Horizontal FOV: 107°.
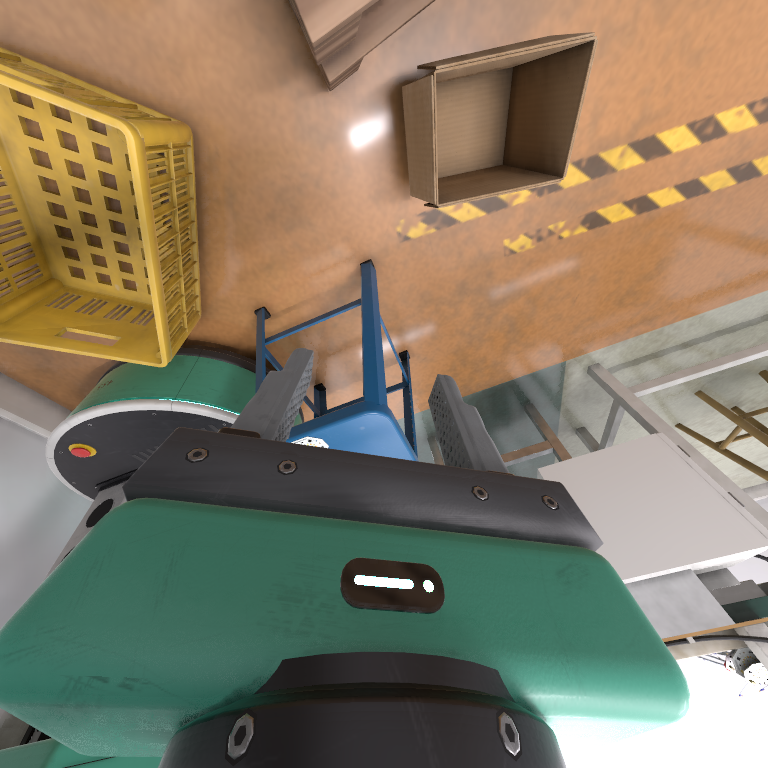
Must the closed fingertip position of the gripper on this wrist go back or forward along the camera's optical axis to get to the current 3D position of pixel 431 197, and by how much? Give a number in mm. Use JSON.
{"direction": "forward", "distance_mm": 289}

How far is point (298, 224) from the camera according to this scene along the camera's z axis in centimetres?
63.6

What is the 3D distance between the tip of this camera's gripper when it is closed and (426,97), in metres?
0.44

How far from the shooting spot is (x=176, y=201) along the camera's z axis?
19.45 inches

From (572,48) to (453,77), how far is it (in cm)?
17.1

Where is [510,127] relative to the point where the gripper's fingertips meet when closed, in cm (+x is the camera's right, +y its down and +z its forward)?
(25.5, -50.2, 39.1)

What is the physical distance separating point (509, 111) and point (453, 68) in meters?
0.28

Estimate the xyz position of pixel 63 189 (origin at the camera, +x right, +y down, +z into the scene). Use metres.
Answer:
(-0.608, -0.369, 0.535)

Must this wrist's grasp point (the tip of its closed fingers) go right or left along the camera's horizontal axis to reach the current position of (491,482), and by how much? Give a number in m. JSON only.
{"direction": "right", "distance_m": 0.036}

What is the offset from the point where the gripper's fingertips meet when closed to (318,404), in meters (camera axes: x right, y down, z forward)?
(-0.202, 0.069, 0.730)

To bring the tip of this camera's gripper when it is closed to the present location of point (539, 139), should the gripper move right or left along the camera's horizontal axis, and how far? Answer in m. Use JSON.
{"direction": "right", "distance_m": 0.273}

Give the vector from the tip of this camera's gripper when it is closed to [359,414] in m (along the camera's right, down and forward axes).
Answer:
(-0.031, 0.050, 0.259)

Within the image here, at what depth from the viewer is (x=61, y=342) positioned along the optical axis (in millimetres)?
535

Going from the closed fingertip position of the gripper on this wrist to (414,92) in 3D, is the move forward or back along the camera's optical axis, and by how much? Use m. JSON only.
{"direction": "forward", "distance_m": 0.238}

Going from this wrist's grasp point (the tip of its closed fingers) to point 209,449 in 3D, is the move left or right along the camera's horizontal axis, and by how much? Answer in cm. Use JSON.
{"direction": "left", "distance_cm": 3.7}

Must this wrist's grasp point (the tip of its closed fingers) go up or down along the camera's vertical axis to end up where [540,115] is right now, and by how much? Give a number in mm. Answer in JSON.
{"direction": "up", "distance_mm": 444}

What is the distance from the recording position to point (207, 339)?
793mm

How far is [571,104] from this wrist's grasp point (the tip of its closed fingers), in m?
0.54

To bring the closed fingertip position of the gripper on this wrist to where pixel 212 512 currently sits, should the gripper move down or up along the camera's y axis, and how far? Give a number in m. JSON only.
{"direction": "down", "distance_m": 0.029}

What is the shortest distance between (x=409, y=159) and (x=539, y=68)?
0.788ft
